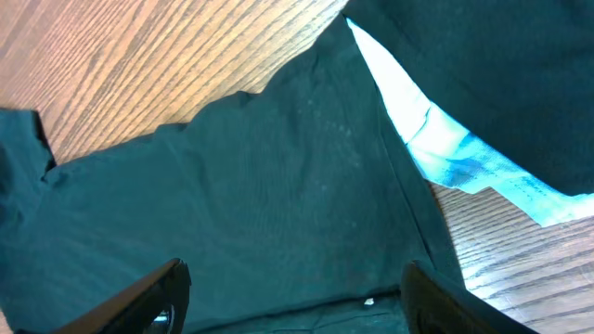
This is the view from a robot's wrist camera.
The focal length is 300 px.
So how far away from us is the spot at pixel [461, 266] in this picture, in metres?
0.183 m

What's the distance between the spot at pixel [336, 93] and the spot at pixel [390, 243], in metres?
0.104 m

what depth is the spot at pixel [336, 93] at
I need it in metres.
0.194 m

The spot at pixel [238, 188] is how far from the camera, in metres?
0.238 m

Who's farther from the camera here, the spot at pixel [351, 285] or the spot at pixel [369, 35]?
the spot at pixel [351, 285]

